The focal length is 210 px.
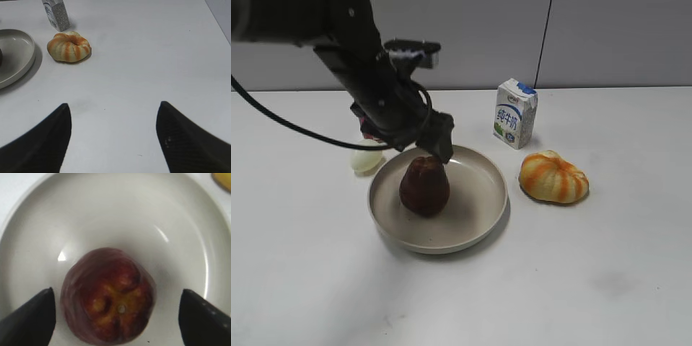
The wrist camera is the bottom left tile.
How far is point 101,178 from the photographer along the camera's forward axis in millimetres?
194

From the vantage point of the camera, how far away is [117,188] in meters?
0.20

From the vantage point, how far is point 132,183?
20.3 centimetres

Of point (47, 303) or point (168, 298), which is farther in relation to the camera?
point (168, 298)

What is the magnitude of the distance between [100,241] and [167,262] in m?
0.07

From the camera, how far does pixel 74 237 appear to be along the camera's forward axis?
7.90 inches

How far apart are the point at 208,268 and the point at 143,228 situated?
0.08 metres

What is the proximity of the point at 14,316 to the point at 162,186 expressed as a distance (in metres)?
0.17

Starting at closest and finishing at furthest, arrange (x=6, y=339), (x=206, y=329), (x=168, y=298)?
(x=6, y=339) → (x=206, y=329) → (x=168, y=298)

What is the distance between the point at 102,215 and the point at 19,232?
0.08 meters

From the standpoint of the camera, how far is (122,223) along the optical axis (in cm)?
20.7

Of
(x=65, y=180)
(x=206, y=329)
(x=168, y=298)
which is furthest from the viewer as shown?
(x=168, y=298)

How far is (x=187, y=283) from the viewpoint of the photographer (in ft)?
0.72

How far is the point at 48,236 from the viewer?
0.647ft

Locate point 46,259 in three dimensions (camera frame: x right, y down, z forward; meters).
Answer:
(-0.066, 0.000, 0.201)

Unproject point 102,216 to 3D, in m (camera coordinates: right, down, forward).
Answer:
(-0.013, -0.042, 0.204)

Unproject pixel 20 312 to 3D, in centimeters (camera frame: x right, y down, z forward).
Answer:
(-4.0, 2.3, 9.1)

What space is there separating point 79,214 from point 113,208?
34 mm

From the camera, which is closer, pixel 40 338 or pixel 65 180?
pixel 40 338

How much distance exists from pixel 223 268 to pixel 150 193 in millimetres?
105

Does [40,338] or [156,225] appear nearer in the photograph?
[40,338]

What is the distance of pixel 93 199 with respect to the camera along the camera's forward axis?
199 mm

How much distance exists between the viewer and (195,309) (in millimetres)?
101
